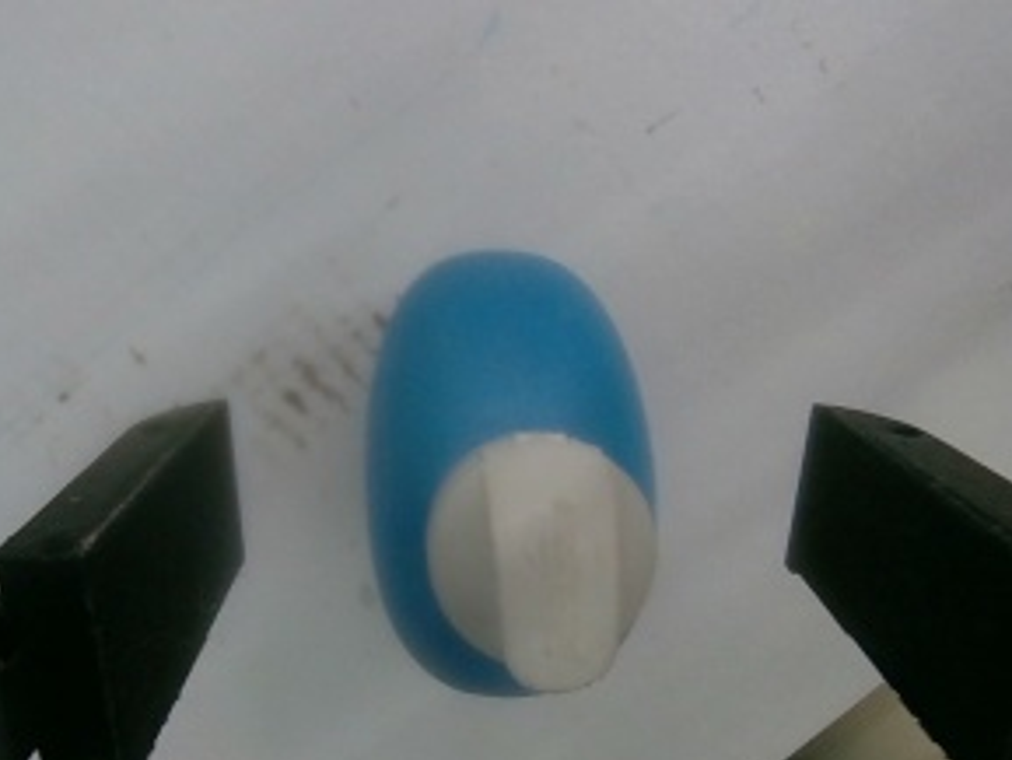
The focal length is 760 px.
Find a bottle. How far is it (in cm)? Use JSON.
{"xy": [506, 474], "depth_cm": 10.5}
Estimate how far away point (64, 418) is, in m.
0.287
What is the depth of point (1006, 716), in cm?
7.0
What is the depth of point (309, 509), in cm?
29.4
